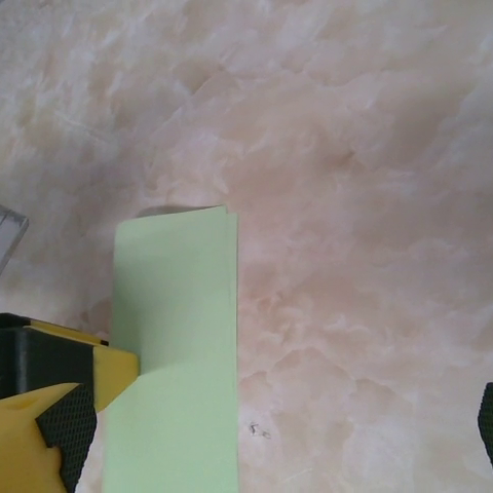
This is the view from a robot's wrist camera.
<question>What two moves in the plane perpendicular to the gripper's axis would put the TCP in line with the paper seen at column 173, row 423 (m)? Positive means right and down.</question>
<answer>(-0.070, 0.131)</answer>
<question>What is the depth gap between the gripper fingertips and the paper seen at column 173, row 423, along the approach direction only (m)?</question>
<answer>0.108</answer>
